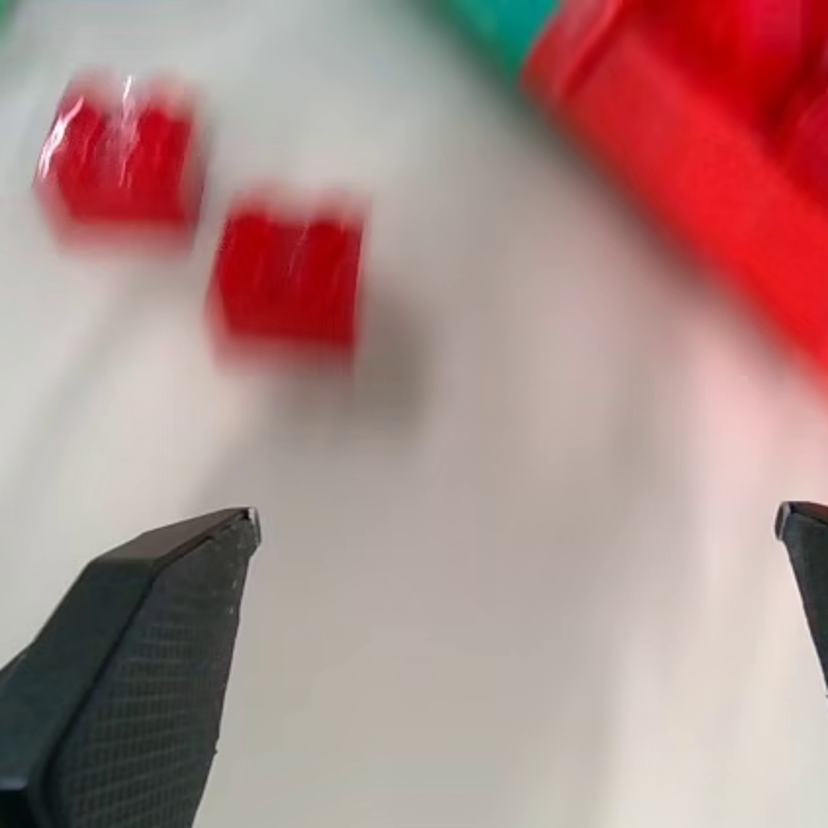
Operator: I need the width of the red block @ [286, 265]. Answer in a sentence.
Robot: The red block @ [286, 265] is roughly 0.032 metres across.
